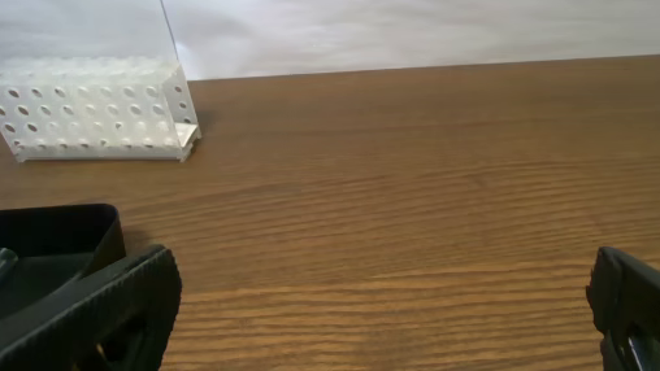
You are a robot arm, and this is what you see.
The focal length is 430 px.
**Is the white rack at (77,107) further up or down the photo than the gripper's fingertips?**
up

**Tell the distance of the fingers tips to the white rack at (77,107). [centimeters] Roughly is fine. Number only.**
45

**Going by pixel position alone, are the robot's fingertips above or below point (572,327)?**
above

